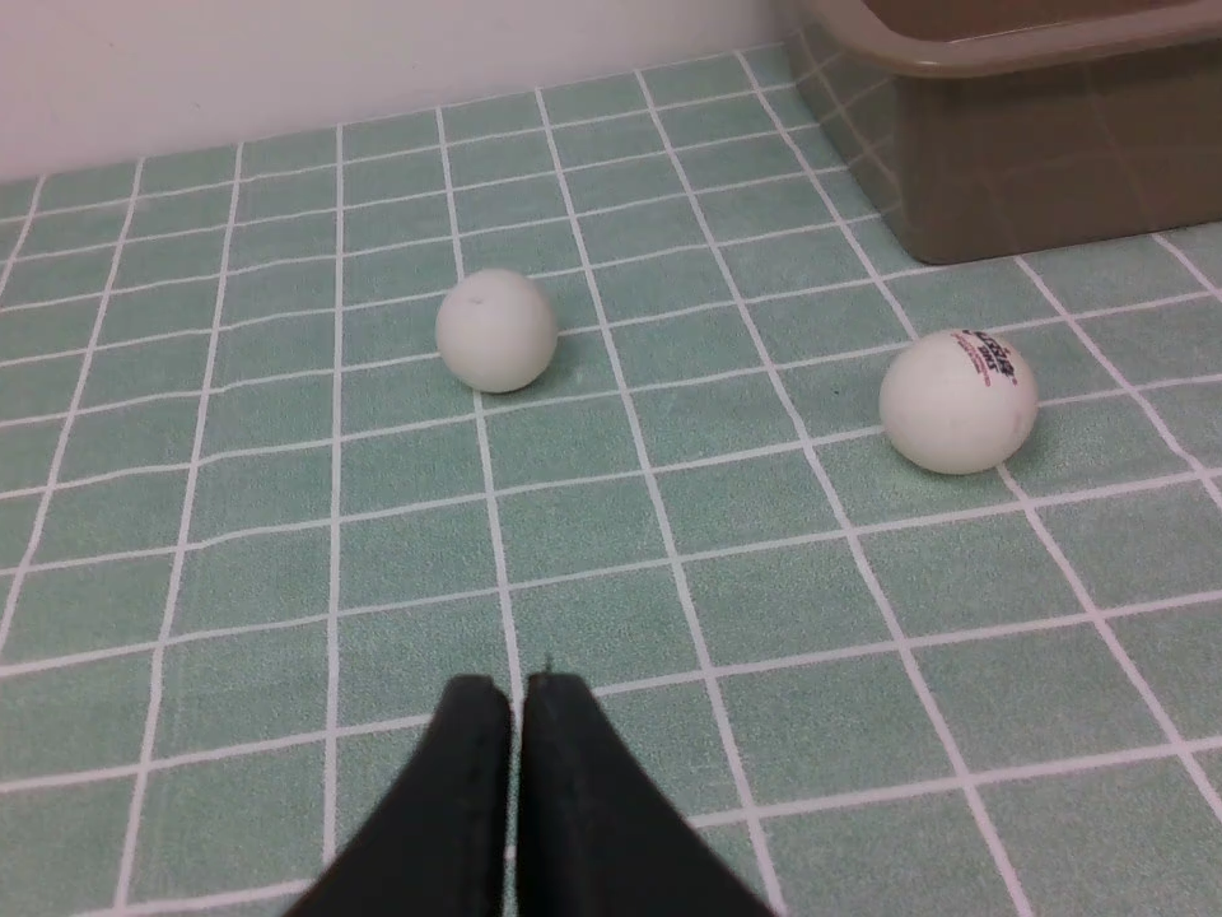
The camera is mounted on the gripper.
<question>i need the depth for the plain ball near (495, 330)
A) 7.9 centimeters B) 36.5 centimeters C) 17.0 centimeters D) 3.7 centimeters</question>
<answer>B</answer>
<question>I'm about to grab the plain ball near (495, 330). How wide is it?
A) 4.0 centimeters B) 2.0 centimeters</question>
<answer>A</answer>
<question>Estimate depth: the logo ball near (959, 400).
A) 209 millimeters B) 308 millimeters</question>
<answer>B</answer>
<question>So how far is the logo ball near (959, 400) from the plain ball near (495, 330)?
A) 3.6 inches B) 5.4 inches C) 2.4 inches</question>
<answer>B</answer>
